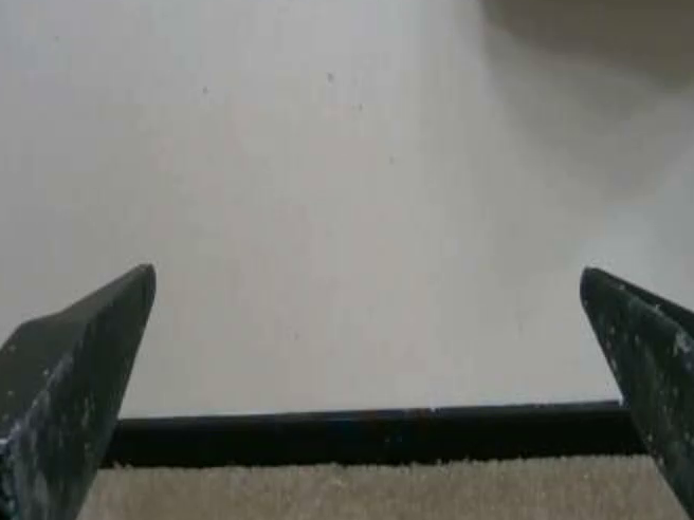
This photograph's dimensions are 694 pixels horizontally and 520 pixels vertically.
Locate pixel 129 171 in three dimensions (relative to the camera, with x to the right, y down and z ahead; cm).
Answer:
(-21.8, -6.6, 50.8)

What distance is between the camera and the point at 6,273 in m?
0.550

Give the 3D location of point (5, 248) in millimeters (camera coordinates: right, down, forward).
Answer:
(-370, -9, 540)

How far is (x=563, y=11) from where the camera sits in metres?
0.444

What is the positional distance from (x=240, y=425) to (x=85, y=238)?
0.227 m

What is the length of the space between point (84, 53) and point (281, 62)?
187 millimetres

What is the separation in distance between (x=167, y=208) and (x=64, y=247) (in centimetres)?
12.7

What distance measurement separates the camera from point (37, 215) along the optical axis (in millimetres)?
527

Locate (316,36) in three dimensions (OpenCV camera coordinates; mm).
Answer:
(-27, -148, 461)

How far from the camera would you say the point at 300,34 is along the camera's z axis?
0.461 meters

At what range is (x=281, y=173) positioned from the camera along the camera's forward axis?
499mm

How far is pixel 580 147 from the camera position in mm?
482

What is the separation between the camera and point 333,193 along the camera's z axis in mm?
505

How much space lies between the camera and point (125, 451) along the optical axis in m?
0.583

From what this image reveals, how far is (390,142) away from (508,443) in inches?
11.11

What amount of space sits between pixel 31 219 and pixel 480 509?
51.9 cm

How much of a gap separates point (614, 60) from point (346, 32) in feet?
0.759

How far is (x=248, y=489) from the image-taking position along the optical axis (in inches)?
21.73
